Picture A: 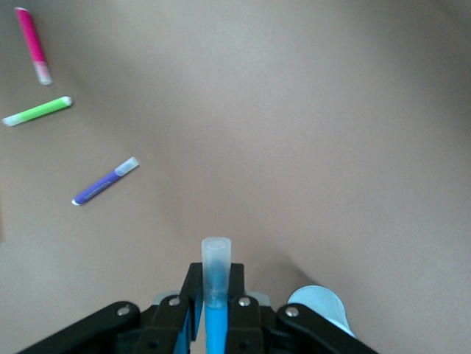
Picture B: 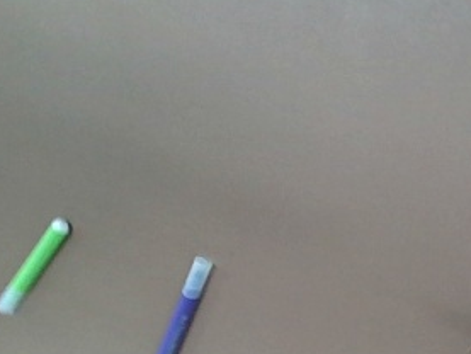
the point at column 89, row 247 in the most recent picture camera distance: 65.4 cm.
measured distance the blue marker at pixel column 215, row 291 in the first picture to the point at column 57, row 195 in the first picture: 44.9 cm.
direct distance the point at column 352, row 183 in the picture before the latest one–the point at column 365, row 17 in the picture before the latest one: 22.0 cm.
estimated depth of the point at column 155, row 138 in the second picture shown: 60.0 cm.
